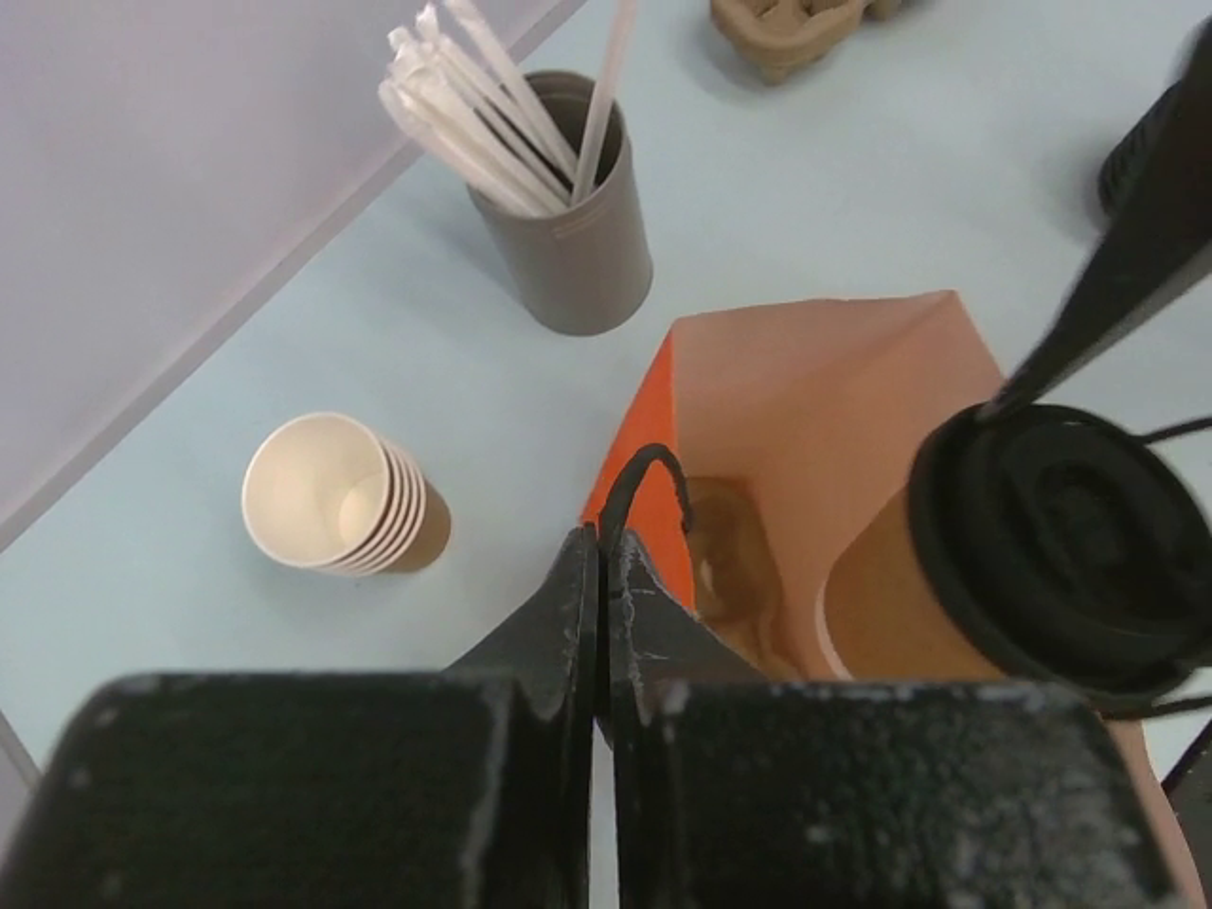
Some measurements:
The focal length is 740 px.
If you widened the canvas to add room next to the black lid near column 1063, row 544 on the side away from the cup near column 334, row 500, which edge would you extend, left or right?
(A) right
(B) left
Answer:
A
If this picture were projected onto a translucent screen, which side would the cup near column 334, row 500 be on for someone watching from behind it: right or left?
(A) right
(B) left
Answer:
A
